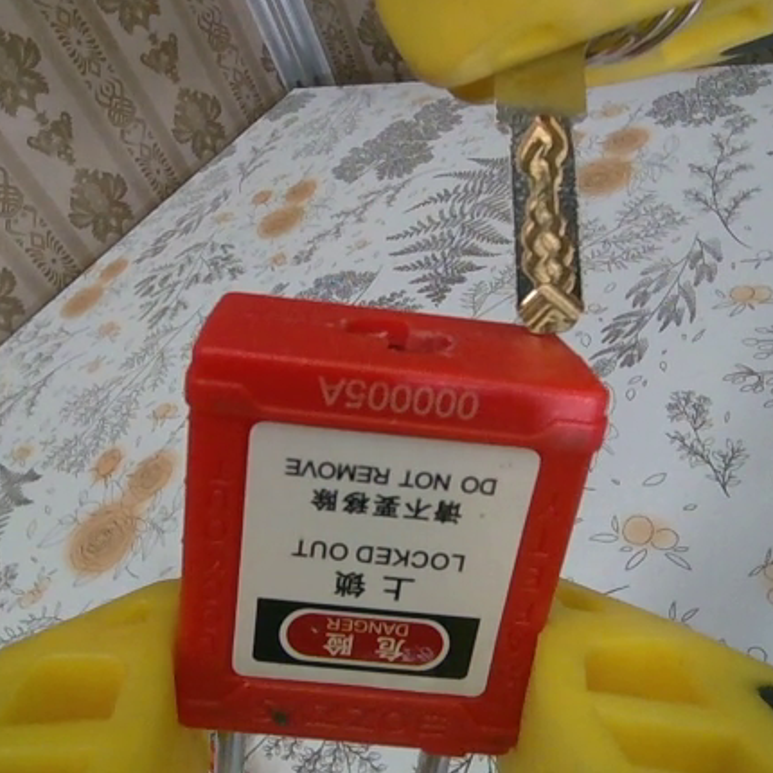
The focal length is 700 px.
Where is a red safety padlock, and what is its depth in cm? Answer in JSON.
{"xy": [390, 459], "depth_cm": 6.3}
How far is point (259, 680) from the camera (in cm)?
7.2
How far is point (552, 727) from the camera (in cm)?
6.0
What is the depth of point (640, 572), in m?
0.26
